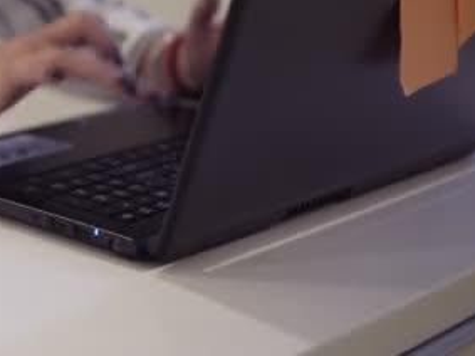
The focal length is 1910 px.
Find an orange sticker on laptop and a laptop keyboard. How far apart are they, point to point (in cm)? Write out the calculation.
Orange sticker on laptop: pixel (428, 27), depth ~ 131.0 cm
Laptop keyboard: pixel (113, 183), depth ~ 142.3 cm
Gap in the image plane ~ 23.8 cm
Depth gap = 142.3 - 131.0 = 11.3 cm
Distance = sqrt(gap in the image plane**2 + depth gap**2) = sqrt(23.8**2 + 11.3**2) = 26.3 cm
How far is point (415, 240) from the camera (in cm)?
135.6
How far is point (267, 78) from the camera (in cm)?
121.9
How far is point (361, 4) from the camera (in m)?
1.257
